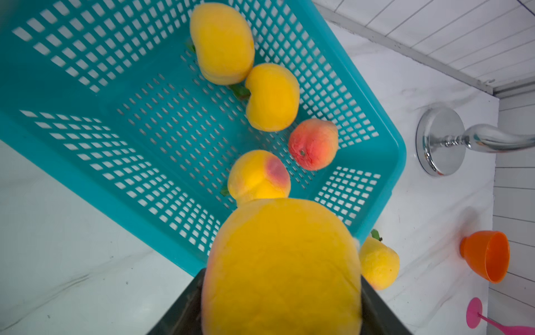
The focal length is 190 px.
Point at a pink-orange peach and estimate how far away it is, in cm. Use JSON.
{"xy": [313, 144], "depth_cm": 23.9}
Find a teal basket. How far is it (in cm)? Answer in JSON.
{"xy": [114, 113], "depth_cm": 22.0}
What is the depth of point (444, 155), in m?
0.417
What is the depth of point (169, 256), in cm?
15.3
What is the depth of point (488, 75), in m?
0.500
